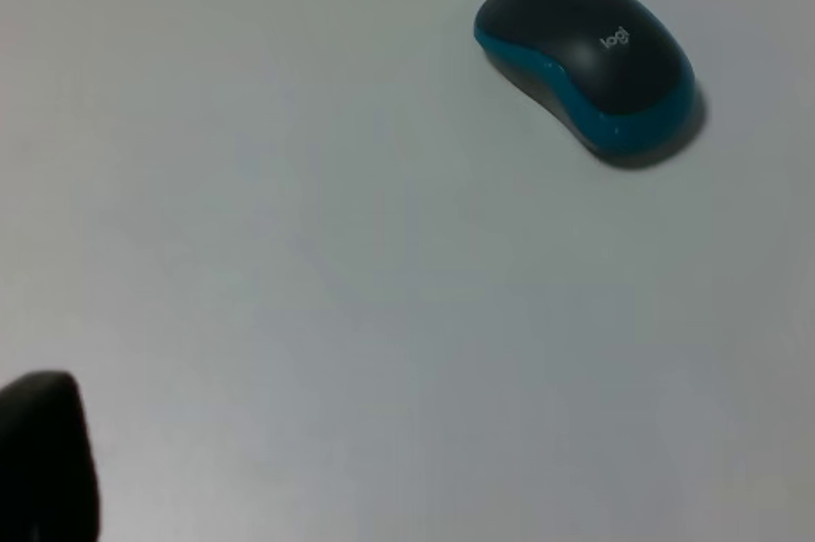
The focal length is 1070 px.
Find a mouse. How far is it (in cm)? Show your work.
Pixel: (593, 60)
Edges: (548, 110), (640, 5)
Size in the image = sqrt((640 - 548)^2 + (110 - 5)^2) = 140 px
Real size: about 5.2 cm
Depth = focal length * real size / size in the image = 1070 * 5.2 / 140 = 39.7 cm
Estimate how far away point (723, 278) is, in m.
0.38
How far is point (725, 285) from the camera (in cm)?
38.0
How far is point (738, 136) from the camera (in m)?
0.41
